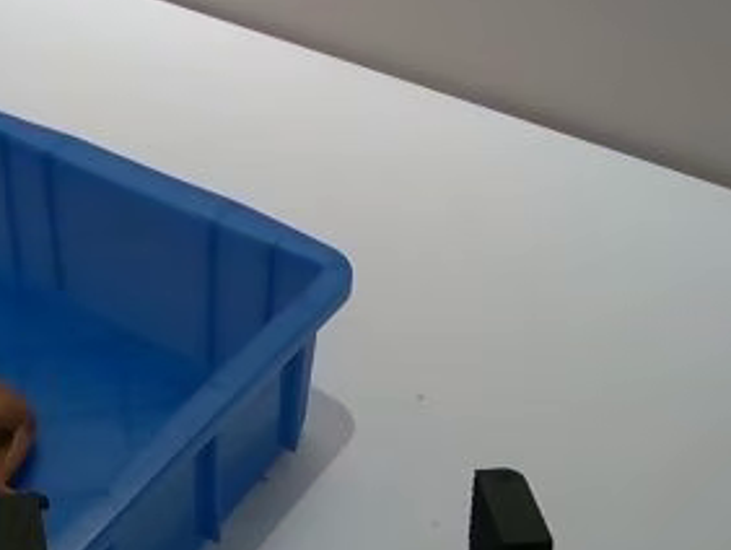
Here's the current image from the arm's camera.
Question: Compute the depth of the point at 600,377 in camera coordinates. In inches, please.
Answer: 16.0 inches.

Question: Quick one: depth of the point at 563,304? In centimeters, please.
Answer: Approximately 43.7 centimeters.

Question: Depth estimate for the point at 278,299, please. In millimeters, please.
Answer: I'd estimate 342 millimeters.

